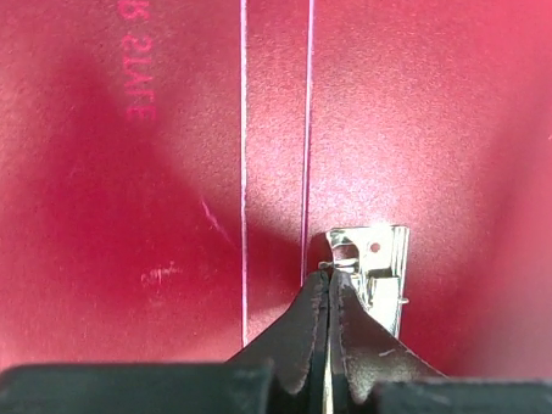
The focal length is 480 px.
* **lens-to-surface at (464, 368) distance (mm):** 176
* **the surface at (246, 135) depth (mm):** 127
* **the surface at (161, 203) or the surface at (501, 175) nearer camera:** surface at (161, 203)
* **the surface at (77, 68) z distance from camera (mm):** 113
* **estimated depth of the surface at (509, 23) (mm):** 139
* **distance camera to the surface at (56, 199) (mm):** 119
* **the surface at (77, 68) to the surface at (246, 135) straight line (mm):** 42
